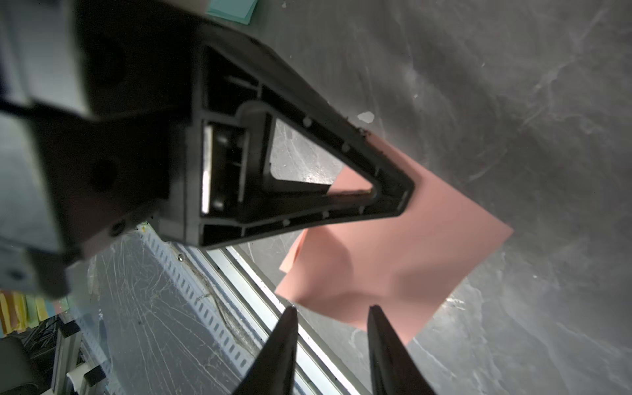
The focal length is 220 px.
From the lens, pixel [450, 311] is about 16.8 centimeters away.
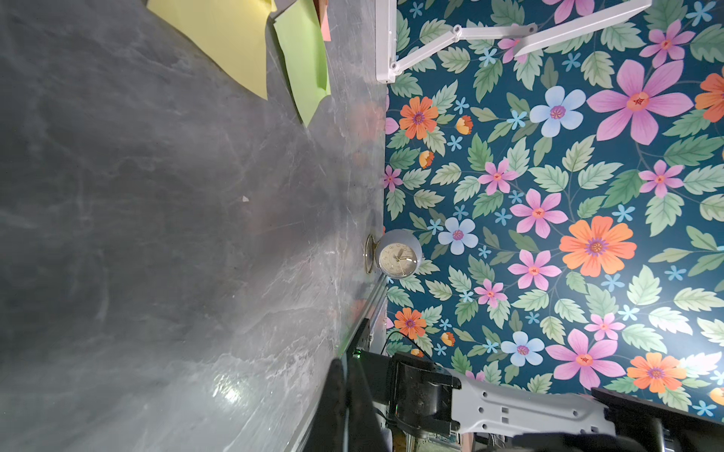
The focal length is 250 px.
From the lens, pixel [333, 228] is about 31.8 centimeters away.
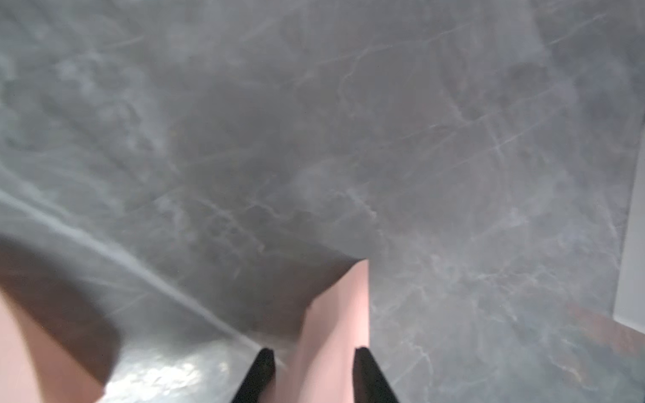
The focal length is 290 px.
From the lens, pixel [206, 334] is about 10.1 centimeters away.
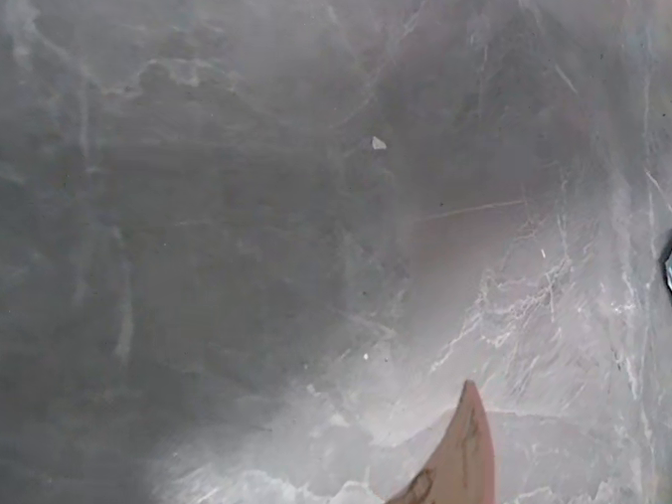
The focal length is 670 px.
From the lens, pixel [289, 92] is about 18.6 centimeters away.
